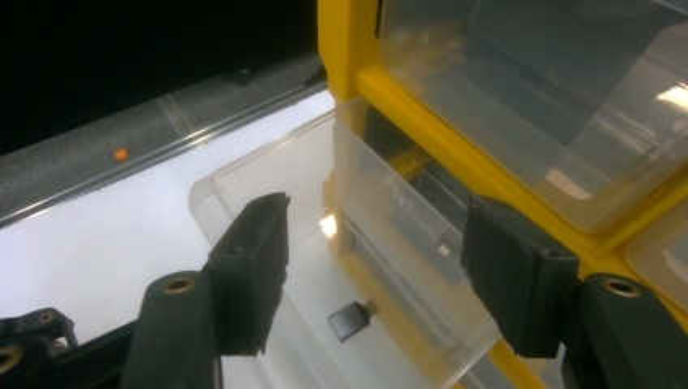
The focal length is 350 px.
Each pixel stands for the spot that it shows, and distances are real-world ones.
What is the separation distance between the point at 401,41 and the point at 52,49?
128.3 cm

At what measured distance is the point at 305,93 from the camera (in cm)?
140.6

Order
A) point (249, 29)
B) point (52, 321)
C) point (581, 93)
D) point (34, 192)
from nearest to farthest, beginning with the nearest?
point (581, 93) → point (52, 321) → point (34, 192) → point (249, 29)

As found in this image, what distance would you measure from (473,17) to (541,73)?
3.0 centimetres

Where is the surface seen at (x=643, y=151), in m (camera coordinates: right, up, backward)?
(0.079, 0.011, -0.092)

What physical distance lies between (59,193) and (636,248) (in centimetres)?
140.2

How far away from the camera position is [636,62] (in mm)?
85

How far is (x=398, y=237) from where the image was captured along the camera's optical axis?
0.567ft

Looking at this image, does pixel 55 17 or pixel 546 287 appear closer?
pixel 546 287

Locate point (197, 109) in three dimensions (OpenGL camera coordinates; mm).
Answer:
(-550, 319, -1323)

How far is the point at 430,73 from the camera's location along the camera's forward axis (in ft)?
0.458

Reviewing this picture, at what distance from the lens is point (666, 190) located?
0.091 metres

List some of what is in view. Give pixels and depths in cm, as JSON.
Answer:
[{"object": "short metal stub", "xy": [349, 318], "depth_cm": 18.5}]

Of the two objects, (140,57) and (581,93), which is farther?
(140,57)

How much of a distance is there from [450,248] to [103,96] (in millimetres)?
1405

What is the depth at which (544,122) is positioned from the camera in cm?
11.1

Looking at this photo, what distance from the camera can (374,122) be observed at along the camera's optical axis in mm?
184

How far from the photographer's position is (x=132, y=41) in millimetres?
1122
